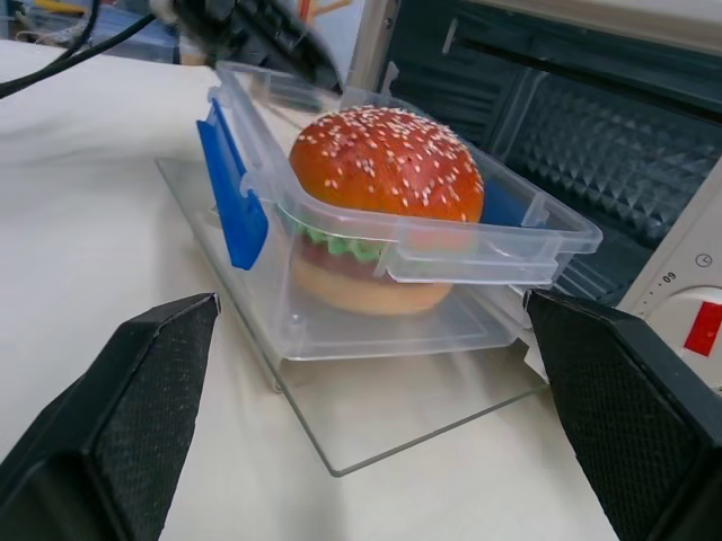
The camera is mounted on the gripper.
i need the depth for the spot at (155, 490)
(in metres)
0.069 m

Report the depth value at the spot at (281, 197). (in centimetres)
14.6 cm

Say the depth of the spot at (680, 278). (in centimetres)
18.6 cm

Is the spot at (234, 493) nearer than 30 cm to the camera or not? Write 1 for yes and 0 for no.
1

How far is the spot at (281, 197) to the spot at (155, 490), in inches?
3.8 in

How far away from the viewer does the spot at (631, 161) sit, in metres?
0.353 m

